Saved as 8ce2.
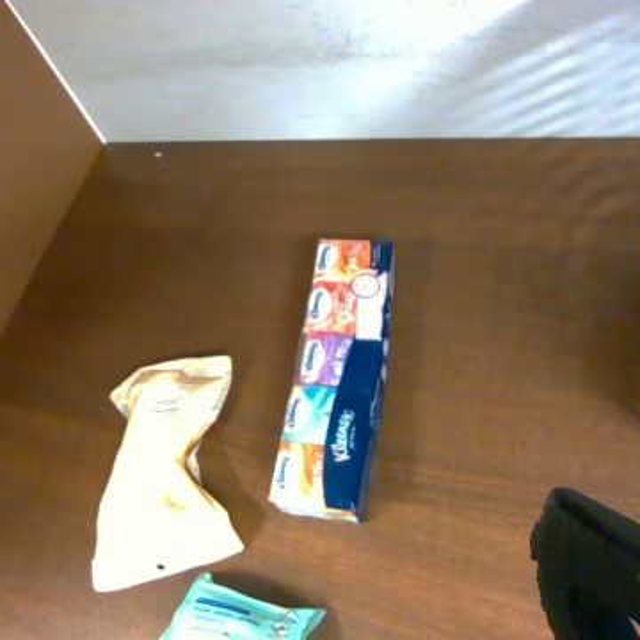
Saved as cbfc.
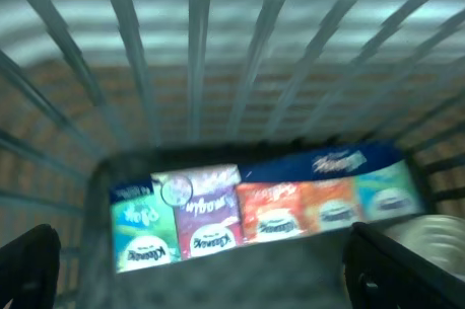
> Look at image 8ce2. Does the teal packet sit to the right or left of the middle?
left
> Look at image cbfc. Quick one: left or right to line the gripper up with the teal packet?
left
